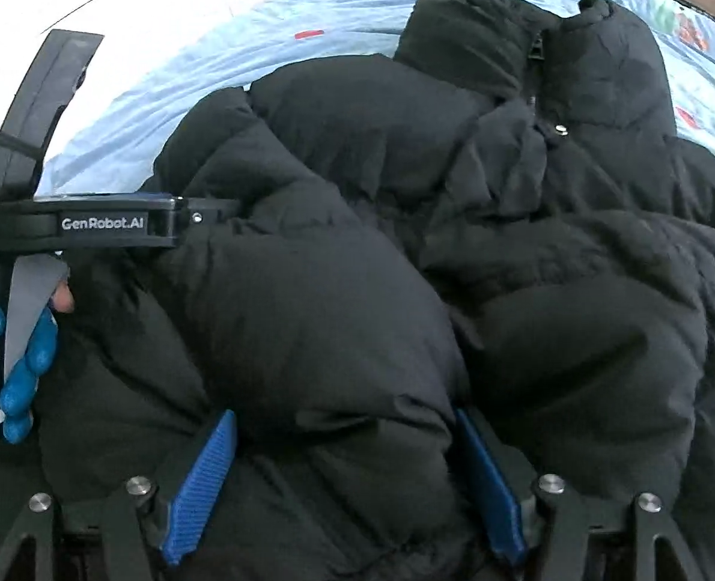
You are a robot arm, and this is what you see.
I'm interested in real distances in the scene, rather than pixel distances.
range the spot at (271,400) to the spot at (364,418) = 3 cm
depth reading for the spot at (653,259) = 9 cm
farther from viewpoint the spot at (209,423) vs the spot at (435,120) = the spot at (435,120)
deeper object, the spot at (97,261) vs the spot at (450,364) = the spot at (97,261)
